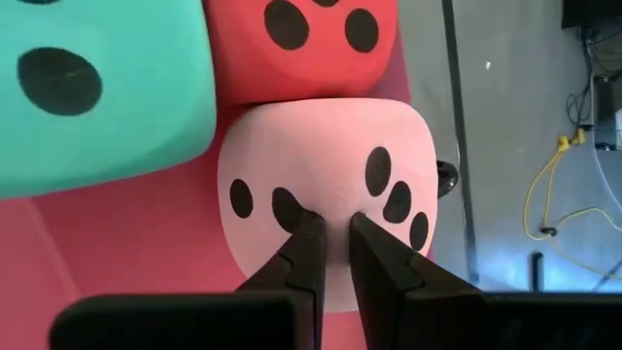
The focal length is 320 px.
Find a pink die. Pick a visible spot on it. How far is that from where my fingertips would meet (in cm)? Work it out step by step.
Where the fingertips would meet: pixel (340, 228), depth ≈ 10.9 cm
Pink die: pixel (326, 185), depth ≈ 10.0 cm
Ahead = object depth - fingertip depth = 10.0 - 10.9 = -0.9 cm
Right of the fingertips ≈ -0.5 cm
Down from the fingertips ≈ -1.5 cm
Straight-line distance = sqrt(ahead^2 + right^2 + down^2) = sqrt((-0.9)^2 + (-0.5)^2 + (-1.5)^2) = 1.8 cm
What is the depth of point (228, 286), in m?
0.18
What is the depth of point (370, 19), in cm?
11.9
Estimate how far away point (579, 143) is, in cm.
236.9
